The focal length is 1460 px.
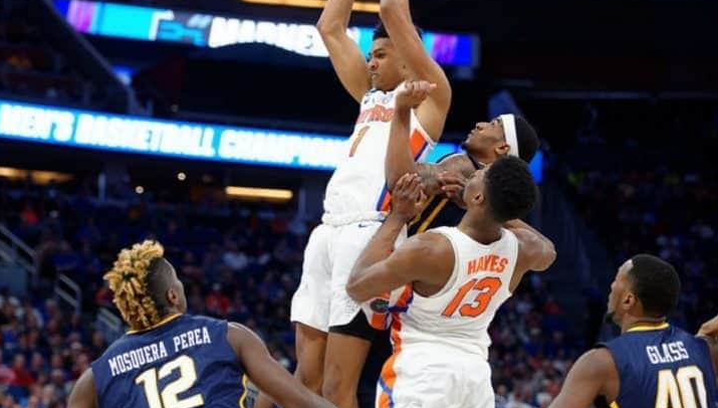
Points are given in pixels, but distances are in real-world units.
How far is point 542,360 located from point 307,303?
1973 cm

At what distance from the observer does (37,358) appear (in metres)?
20.4

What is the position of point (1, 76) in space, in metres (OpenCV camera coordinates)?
(-7.72, -2.74, 31.42)

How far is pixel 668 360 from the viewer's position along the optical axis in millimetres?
6425

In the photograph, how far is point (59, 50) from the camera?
3455cm

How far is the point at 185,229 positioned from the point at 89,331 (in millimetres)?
6798

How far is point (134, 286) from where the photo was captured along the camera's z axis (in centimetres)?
619

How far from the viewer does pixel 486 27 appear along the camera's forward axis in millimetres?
42880

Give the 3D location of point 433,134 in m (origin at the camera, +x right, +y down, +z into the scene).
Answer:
(0.37, -0.35, 7.37)

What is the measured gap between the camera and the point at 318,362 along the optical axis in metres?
7.38

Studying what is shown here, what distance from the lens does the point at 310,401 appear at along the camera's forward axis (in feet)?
20.2

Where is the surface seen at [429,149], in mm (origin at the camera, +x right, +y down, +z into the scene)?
(357, -278, 7429)

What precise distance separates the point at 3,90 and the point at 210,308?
27.3ft

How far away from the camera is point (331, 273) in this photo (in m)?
7.25

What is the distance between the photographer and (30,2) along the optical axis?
35.1 m

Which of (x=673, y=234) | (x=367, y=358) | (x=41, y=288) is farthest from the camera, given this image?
(x=673, y=234)

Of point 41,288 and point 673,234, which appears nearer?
point 41,288

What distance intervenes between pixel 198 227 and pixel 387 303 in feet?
78.9

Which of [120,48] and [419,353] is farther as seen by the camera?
[120,48]

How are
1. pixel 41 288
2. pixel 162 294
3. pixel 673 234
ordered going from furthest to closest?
pixel 673 234, pixel 41 288, pixel 162 294

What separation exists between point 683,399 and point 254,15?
110ft

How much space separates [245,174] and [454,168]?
29.6m

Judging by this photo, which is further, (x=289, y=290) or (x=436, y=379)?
(x=289, y=290)
